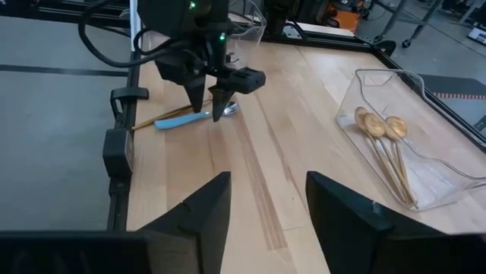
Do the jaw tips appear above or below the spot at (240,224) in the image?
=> above
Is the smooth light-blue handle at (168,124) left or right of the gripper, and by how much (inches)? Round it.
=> 5 in to the left
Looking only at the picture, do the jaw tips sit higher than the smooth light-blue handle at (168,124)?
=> no
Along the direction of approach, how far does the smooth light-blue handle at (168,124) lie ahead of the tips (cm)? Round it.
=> 28 cm
